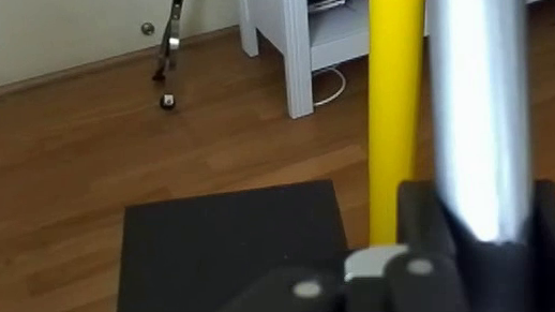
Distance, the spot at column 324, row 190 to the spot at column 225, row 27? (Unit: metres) roughly 0.64 m
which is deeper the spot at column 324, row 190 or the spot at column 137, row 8 the spot at column 137, row 8
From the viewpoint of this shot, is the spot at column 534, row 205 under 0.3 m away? yes
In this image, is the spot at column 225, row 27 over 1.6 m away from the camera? yes
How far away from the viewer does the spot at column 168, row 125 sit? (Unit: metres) roughly 1.76 m
